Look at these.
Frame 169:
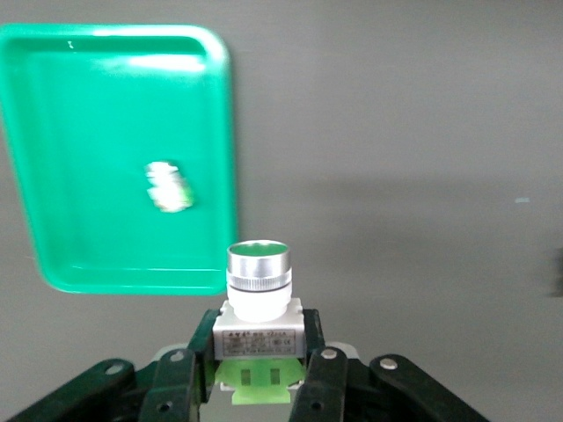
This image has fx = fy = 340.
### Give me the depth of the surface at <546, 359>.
20.5 inches

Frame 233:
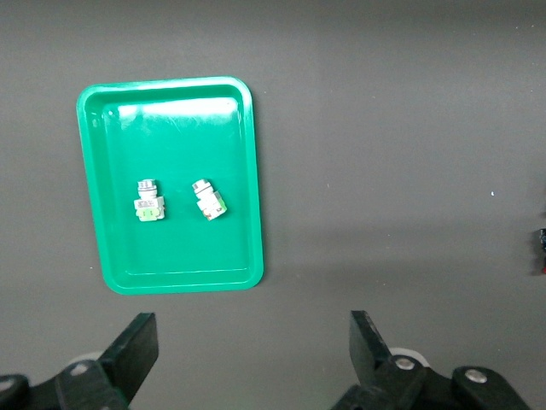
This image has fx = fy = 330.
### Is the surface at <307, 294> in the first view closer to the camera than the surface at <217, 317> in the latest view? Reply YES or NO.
YES

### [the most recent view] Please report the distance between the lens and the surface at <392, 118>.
20.3 inches

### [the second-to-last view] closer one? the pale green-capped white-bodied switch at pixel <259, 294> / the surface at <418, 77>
the pale green-capped white-bodied switch at pixel <259, 294>

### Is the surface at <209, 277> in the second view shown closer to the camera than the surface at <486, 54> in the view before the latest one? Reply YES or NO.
NO

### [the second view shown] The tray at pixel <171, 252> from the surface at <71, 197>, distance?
7.4 inches

